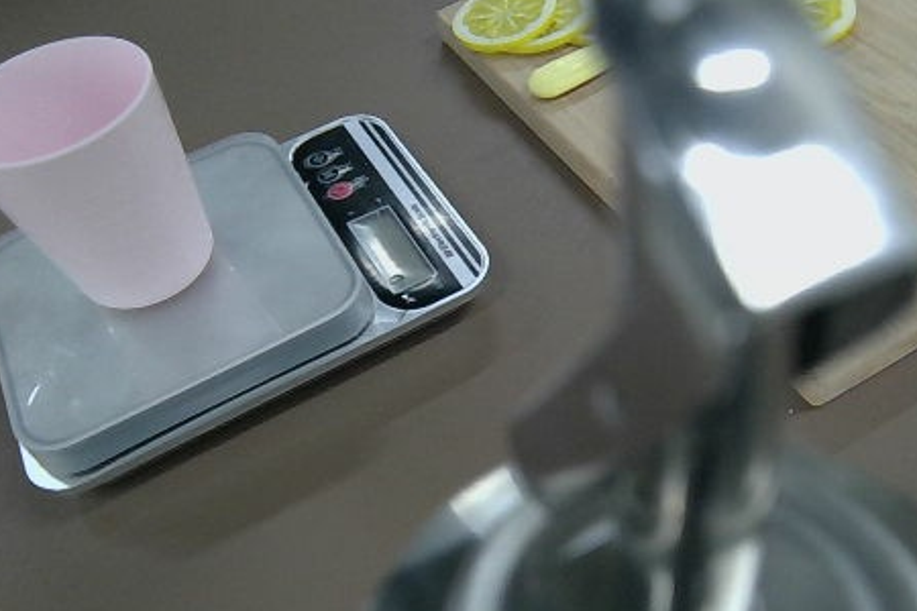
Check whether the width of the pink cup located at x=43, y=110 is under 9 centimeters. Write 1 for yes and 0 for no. 1
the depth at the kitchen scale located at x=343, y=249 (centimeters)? Maybe 39.2 centimeters.
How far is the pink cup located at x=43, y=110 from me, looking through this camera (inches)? Approximately 14.4 inches.
